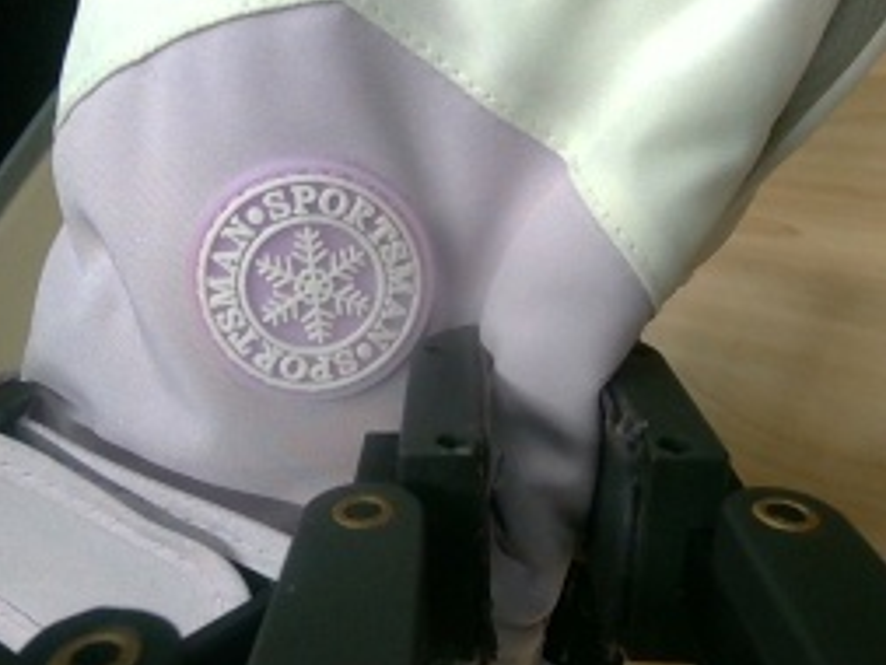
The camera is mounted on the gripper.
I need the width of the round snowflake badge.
26 millimetres, roughly.
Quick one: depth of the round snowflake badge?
It's roughly 90 millimetres from the lens.
